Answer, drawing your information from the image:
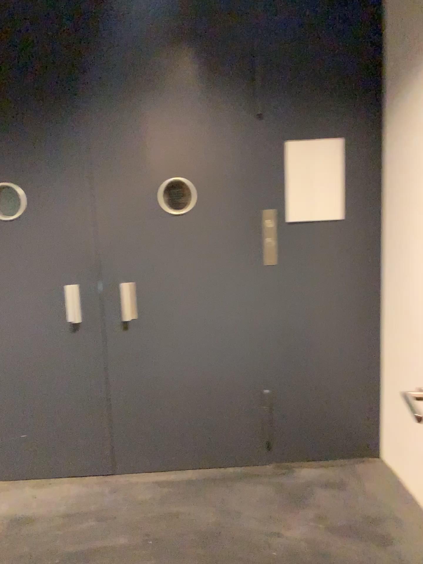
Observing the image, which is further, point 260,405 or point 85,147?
point 260,405

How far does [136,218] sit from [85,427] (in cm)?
114

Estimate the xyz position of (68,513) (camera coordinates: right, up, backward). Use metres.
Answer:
(-0.69, -1.12, -2.26)

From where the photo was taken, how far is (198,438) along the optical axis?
8.36ft

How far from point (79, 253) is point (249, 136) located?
101 centimetres

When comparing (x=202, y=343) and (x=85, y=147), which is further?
(x=202, y=343)

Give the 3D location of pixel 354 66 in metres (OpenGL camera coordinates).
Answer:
(0.68, 1.02, -2.23)

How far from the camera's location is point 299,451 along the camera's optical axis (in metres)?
2.58

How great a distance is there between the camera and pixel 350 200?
236 centimetres

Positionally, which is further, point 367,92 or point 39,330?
point 39,330

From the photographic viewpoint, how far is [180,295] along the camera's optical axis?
7.96 feet

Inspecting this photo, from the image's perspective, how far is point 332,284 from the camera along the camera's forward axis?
243 centimetres

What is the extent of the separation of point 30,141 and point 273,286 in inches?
54.7

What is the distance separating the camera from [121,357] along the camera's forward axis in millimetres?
2441

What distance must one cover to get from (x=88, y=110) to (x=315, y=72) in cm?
110

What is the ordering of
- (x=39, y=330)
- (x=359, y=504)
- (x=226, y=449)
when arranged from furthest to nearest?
(x=226, y=449)
(x=39, y=330)
(x=359, y=504)

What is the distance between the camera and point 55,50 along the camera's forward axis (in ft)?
7.09

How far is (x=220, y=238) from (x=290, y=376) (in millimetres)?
835

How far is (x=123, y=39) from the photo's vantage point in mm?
2188

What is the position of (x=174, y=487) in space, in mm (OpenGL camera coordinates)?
(-194, -1045, -2373)

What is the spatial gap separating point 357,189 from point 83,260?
141cm

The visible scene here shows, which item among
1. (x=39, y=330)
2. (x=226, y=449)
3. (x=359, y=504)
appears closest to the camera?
(x=359, y=504)

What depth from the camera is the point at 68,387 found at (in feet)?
8.05
